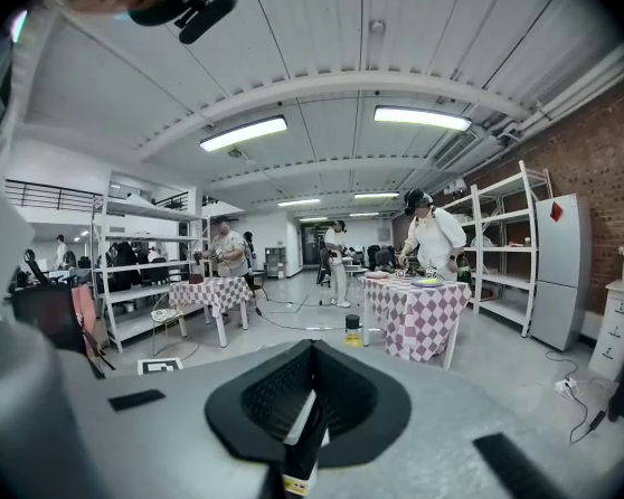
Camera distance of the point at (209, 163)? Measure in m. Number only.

2.83

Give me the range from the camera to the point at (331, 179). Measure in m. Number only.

4.04

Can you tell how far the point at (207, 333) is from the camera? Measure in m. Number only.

1.92

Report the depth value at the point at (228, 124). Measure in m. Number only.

1.92

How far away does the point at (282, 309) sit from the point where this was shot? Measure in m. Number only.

2.94

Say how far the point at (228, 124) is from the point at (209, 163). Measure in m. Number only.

1.24

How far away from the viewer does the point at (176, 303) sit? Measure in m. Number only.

1.74

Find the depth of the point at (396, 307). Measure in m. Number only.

1.04

